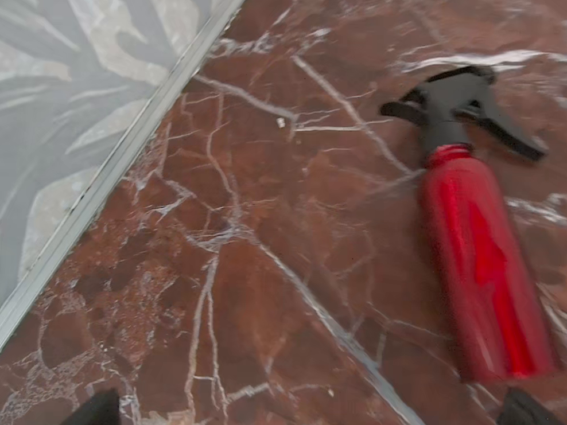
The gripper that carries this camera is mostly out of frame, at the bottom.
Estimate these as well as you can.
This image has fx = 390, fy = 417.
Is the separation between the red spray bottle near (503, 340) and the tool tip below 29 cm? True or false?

true

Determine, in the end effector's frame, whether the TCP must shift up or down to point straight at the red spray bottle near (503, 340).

down

